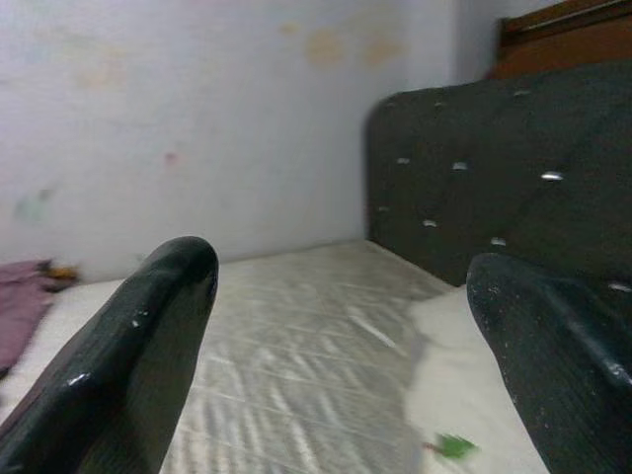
**Question:** Who's closer to the camera, the spot at 480,399 or the spot at 306,324?
**Answer:** The spot at 480,399.

**Question:** i need the depth for the spot at 42,347
Round it.
**Answer:** 0.93m.

**Question:** In this picture, how far from the camera is the spot at 46,309? Round it.
**Answer:** 1.11m.

**Question:** How far from the camera would you say the spot at 52,261 is? Round it.
**Answer:** 1.26m.

**Question:** What is the distance between the camera and the spot at 234,383? Round it.
**Answer:** 0.78m.

**Question:** Compute the norm of the vector from the spot at 480,399 to the spot at 306,324. Round it.
**Answer:** 0.54m.

**Question:** I want to know how far the spot at 578,319 is from the camera. Round it.
**Answer:** 0.06m.

**Question:** I need the actual distance from the spot at 52,261 to the spot at 234,383, not the on-screen one. Round it.
**Answer:** 0.86m.

